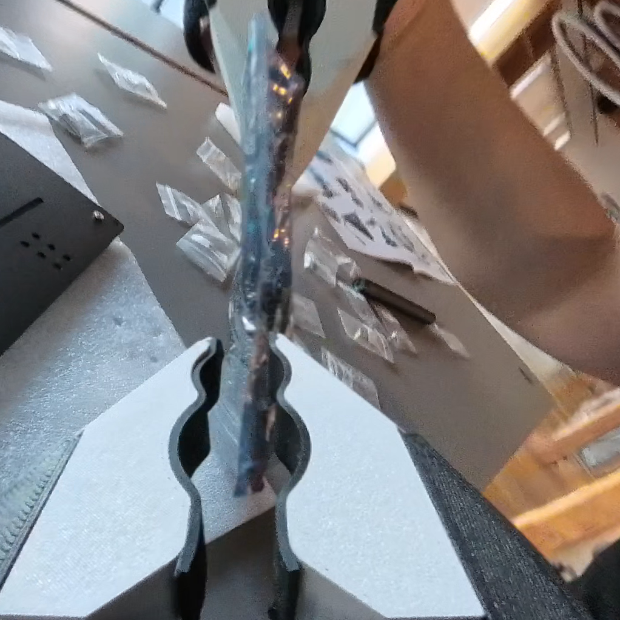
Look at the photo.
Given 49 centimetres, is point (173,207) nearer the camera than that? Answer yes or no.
yes
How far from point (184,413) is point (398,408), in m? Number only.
0.333
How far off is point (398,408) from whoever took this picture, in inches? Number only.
16.1
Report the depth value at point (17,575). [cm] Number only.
5.9
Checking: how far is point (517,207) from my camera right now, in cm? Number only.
34.8
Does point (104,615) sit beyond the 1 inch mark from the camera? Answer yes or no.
yes
